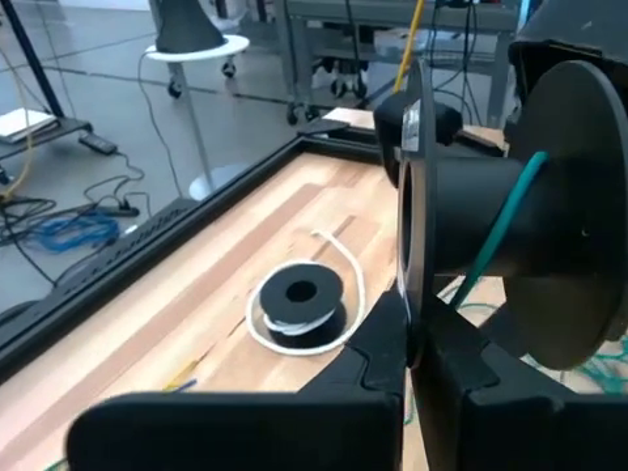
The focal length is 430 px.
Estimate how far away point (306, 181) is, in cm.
55.7
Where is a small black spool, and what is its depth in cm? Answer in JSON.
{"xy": [301, 293], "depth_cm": 35.3}
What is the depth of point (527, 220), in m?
0.109
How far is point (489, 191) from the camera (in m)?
0.110
